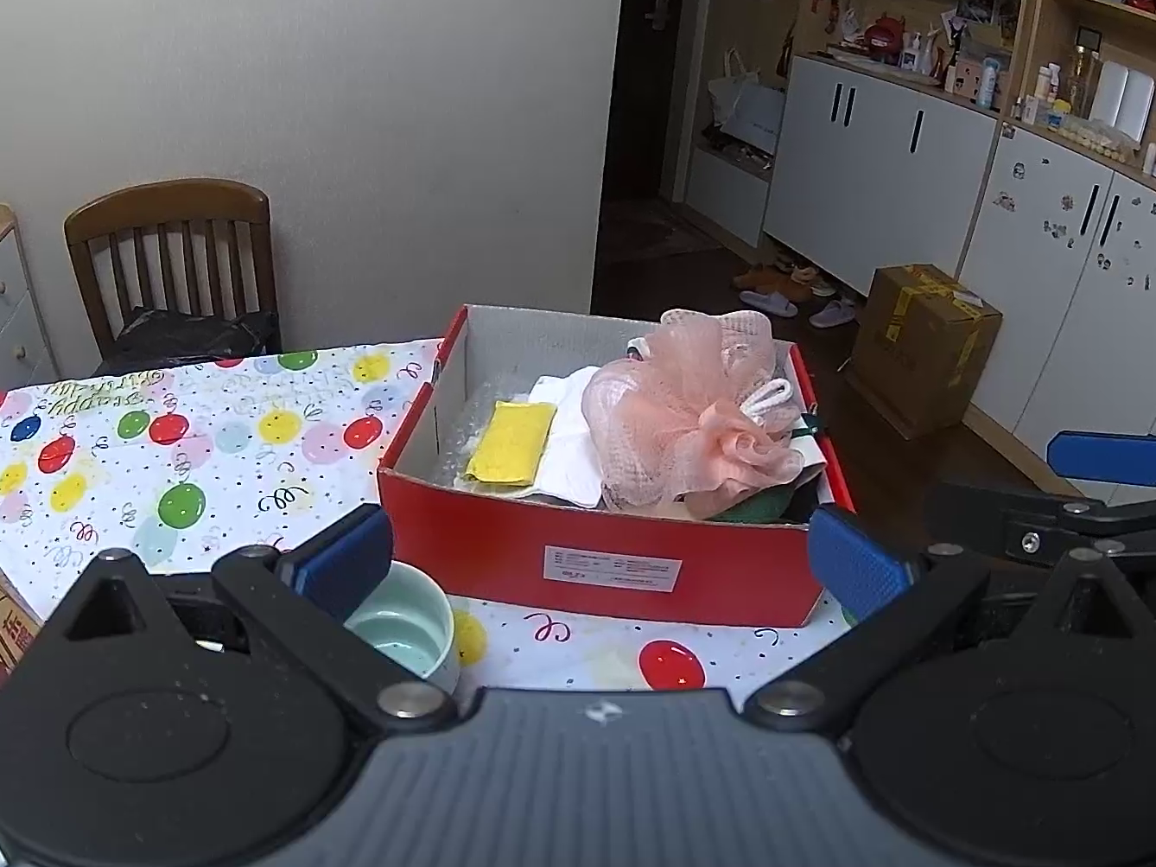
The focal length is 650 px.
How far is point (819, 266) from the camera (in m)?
2.44
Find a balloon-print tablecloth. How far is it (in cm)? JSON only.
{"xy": [176, 453], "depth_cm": 46.7}
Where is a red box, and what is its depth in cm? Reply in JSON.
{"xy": [609, 557], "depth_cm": 35.9}
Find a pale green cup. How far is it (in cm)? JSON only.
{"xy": [400, 621], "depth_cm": 34.5}
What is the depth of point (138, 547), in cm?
37.8
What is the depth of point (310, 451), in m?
0.50
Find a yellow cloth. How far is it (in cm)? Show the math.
Pixel: (511, 441)
Edges: (482, 433), (543, 452)
Span in pixels = √((543 − 482)² + (452 − 433)²) = 64 px
True span ≈ 4.2 cm
Distance from the camera = focal length × true span ÷ span in pixels = 650 × 4.2 ÷ 64 = 42.7 cm
